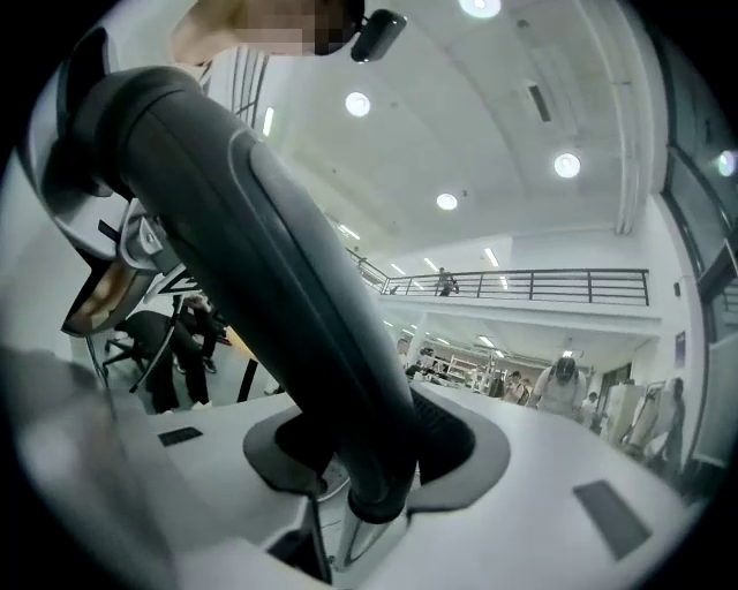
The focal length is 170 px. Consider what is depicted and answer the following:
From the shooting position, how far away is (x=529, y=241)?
137.04 inches

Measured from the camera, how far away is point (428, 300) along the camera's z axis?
16.217 feet

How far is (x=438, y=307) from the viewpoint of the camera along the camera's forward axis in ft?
15.279

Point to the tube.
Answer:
(290, 289)

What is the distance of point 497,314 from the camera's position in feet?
11.027

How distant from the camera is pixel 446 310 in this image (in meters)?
4.427

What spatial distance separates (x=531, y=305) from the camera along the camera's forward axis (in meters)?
2.782

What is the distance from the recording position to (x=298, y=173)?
5.574m
